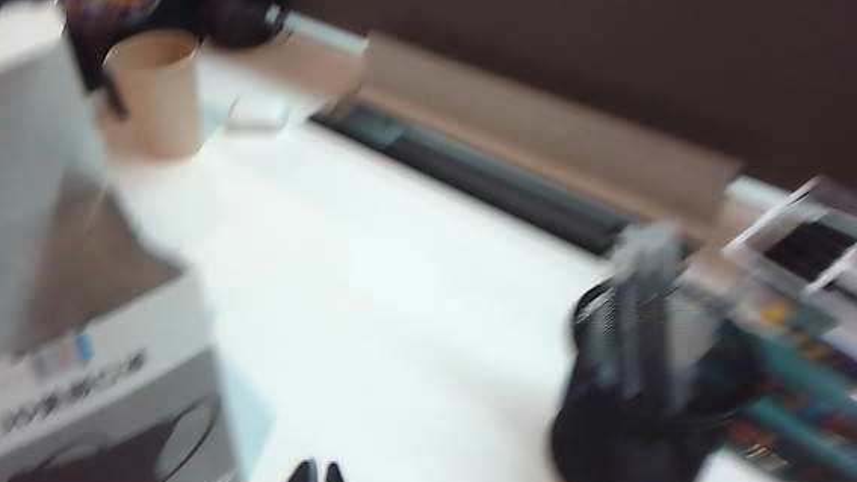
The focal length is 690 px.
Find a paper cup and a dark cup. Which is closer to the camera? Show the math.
Paper cup: pixel (150, 67), depth ≈ 61.6 cm
Dark cup: pixel (626, 460), depth ≈ 35.0 cm
Comparison: 35.0 < 61.6
Closer to the camera: dark cup
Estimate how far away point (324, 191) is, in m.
0.587
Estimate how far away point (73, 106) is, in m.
0.281
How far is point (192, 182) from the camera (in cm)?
60.1
